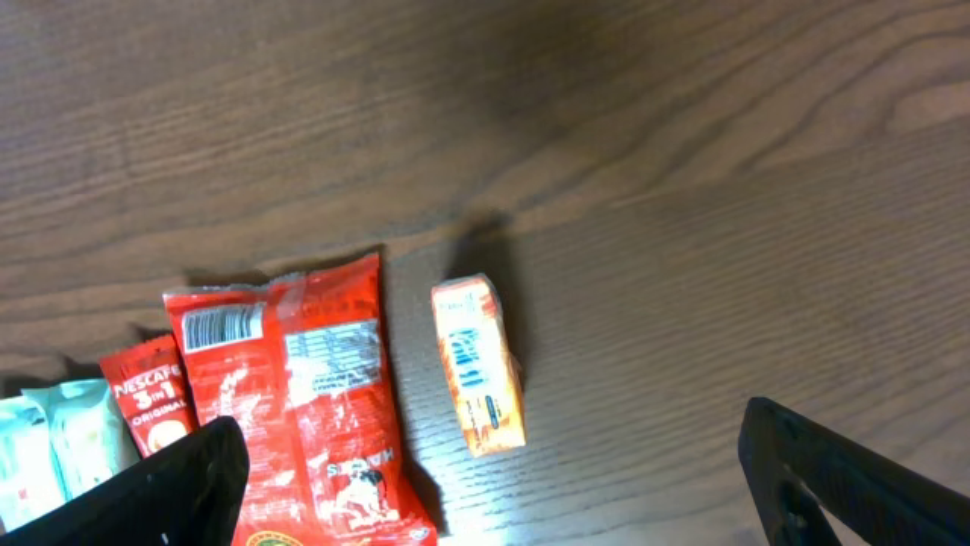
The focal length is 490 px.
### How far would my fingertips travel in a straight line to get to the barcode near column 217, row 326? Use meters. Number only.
0.191

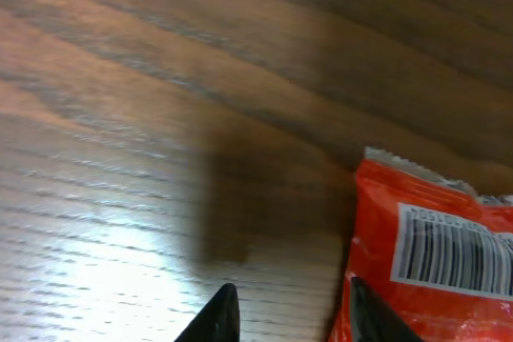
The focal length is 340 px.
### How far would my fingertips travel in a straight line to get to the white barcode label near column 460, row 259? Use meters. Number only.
0.055

